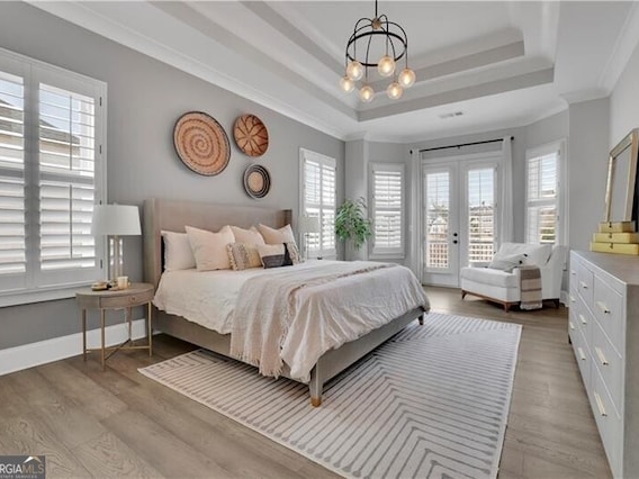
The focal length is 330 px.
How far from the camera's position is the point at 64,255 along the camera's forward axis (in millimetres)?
2826

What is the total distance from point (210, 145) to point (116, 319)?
7.03ft

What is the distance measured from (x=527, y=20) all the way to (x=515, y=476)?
12.8ft

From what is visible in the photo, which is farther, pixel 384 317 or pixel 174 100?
pixel 174 100

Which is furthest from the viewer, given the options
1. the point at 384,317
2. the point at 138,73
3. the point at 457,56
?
the point at 457,56

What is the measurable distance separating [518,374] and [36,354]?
3.82 m

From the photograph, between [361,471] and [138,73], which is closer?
[361,471]

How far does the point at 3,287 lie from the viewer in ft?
8.31

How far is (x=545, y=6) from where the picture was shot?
9.56 feet

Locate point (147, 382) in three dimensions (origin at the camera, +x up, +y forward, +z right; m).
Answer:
(-1.05, 2.44, -1.25)

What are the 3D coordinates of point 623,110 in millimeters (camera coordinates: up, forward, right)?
(1319, 3174, 3119)

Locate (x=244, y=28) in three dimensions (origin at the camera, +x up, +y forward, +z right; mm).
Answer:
(2212, 3452, -776)

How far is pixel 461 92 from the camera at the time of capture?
4478 millimetres

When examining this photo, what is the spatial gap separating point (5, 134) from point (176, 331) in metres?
2.00

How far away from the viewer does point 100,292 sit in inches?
105

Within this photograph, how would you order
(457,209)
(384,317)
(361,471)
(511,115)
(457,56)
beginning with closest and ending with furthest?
(361,471) → (384,317) → (457,56) → (511,115) → (457,209)

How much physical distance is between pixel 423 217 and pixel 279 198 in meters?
3.00

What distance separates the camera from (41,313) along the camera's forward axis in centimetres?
276

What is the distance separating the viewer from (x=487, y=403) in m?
2.08

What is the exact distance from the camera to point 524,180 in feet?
17.4

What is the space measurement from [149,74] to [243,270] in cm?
222

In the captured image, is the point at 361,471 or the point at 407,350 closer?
the point at 361,471

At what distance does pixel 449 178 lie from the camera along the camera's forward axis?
608 centimetres
